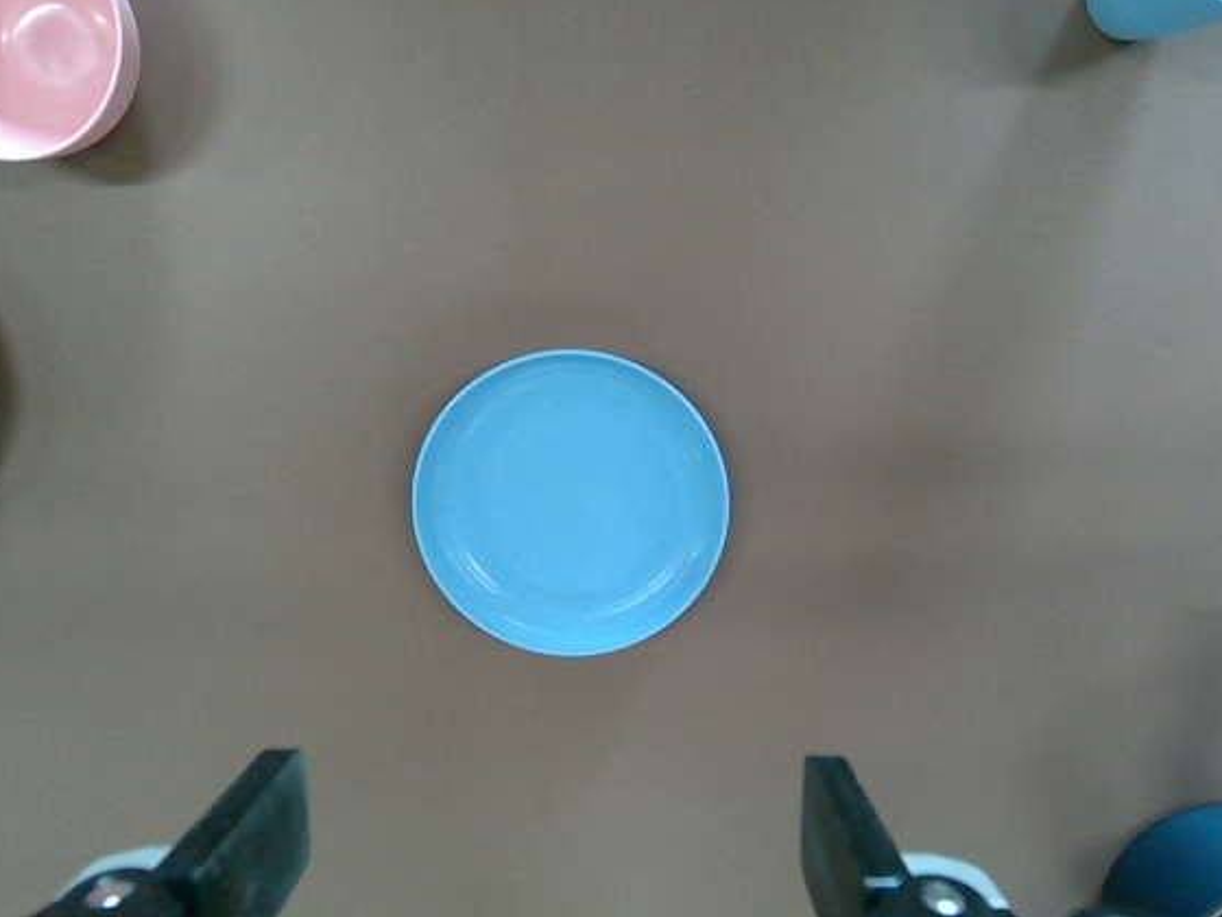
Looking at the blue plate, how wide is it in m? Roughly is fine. 0.20
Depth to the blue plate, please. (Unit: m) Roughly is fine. 0.54
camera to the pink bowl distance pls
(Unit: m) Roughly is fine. 0.49
